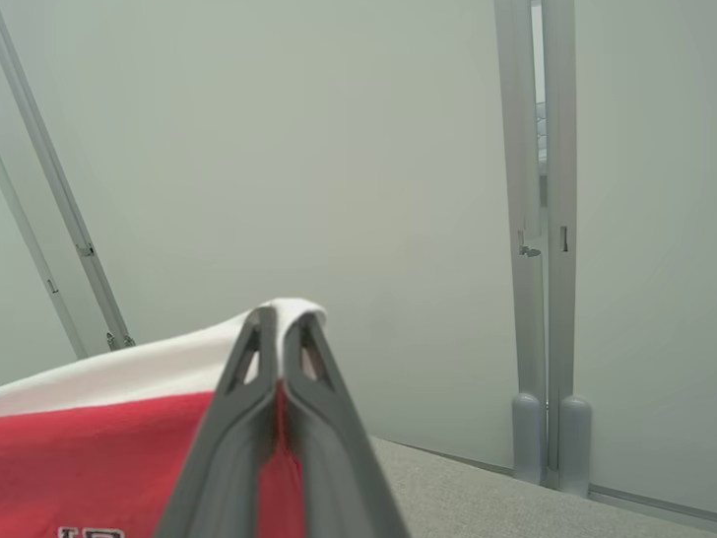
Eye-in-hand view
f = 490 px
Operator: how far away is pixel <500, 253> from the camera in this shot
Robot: 67.0 centimetres.
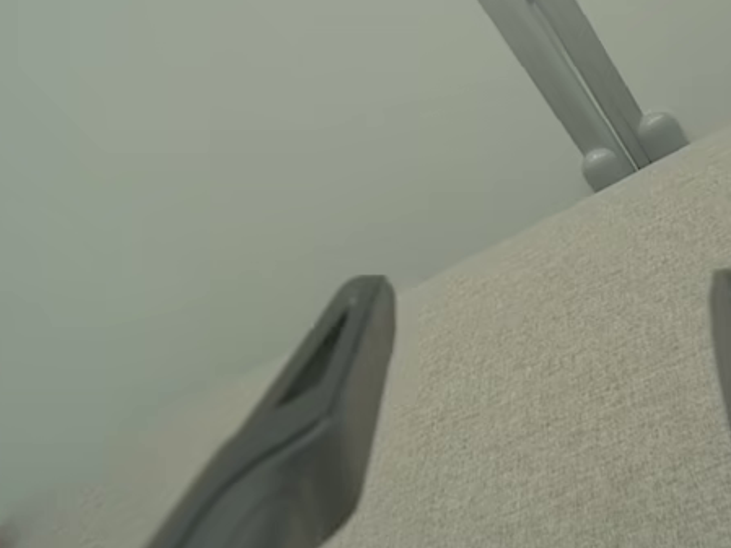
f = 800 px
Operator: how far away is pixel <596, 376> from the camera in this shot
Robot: 30.0 centimetres.
